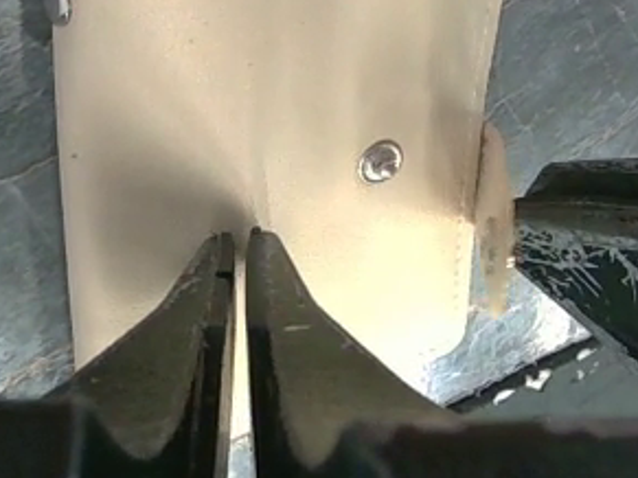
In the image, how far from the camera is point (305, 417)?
78mm

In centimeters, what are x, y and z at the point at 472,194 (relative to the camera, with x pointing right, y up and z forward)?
(3.0, 0.9, 17.4)

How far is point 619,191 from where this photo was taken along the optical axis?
15.9 cm

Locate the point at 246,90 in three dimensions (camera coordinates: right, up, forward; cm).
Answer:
(-1.2, 2.4, 13.6)

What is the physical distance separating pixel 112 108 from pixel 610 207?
85mm

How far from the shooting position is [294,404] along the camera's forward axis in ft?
0.267

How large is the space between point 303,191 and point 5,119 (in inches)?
2.04

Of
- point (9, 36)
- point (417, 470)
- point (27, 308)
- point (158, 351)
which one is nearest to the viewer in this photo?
point (417, 470)

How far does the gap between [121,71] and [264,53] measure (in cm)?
2.3

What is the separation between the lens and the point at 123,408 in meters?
0.078

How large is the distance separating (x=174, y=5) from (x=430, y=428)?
0.331 feet

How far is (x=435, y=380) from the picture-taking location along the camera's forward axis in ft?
0.725

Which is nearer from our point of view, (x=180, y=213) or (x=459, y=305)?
(x=180, y=213)

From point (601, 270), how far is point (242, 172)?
0.064m

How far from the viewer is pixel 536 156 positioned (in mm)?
202

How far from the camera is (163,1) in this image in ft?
0.402

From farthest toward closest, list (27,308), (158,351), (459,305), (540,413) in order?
(540,413) → (459,305) → (27,308) → (158,351)

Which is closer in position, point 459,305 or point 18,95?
point 18,95

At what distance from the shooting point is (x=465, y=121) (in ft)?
0.536

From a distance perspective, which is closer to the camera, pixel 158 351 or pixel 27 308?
pixel 158 351

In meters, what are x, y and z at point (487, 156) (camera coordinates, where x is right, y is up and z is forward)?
(0.032, 0.016, 0.167)

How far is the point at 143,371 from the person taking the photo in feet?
0.289

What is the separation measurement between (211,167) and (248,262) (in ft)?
0.055
